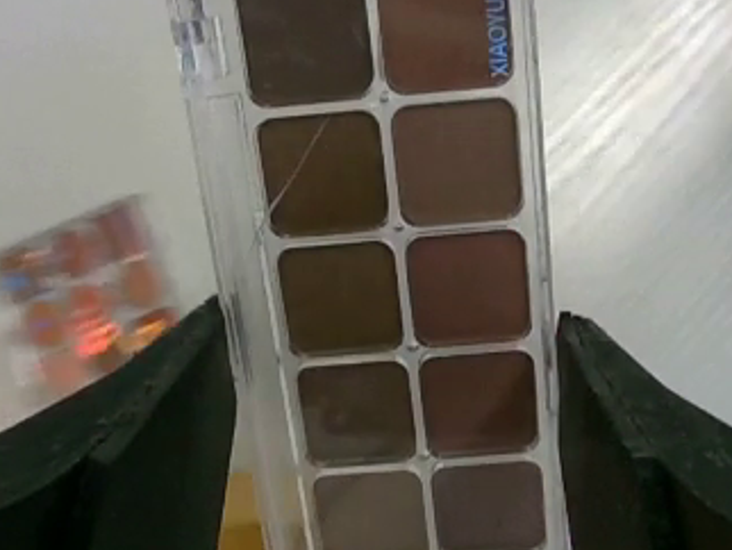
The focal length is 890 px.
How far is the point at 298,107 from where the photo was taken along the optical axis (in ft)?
0.444

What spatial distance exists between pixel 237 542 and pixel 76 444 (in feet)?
0.860

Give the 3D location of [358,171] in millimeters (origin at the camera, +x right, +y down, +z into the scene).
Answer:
(-1, -16, 138)

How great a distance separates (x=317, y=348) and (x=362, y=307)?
0.41 inches

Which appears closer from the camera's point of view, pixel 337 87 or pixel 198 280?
pixel 337 87

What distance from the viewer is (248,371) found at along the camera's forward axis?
0.151 metres

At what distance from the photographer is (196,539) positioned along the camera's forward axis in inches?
4.75

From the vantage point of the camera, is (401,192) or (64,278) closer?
(401,192)

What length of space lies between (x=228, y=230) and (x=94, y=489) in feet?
0.207

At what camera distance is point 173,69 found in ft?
1.146

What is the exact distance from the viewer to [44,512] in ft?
0.252

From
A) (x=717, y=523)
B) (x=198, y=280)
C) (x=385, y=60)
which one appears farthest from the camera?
(x=198, y=280)

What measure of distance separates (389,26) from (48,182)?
26.1 centimetres

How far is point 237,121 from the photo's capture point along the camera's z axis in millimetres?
137

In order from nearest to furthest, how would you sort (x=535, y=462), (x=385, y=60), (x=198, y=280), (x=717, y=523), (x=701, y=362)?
(x=717, y=523)
(x=385, y=60)
(x=535, y=462)
(x=701, y=362)
(x=198, y=280)

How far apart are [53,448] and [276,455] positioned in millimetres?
66

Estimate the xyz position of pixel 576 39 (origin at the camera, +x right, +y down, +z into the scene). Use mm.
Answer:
(80, -89, 326)

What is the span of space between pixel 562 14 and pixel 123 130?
17.5 cm

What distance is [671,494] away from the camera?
0.253ft

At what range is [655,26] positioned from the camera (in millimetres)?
322

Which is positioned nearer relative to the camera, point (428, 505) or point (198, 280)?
point (428, 505)

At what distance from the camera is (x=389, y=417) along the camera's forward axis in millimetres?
153

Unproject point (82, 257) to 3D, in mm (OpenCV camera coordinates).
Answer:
(-109, -7, 356)
